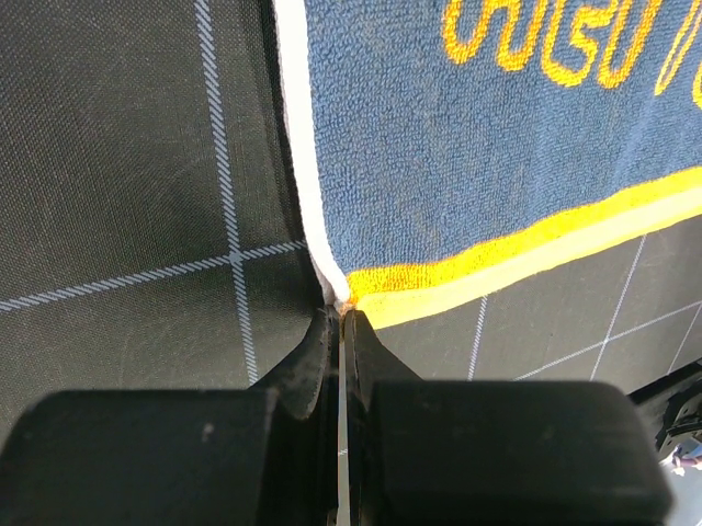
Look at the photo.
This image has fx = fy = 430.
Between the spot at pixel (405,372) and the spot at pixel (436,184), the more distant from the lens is the spot at pixel (436,184).
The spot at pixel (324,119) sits 117 millimeters from the camera.
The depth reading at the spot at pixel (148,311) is 125 millimeters.
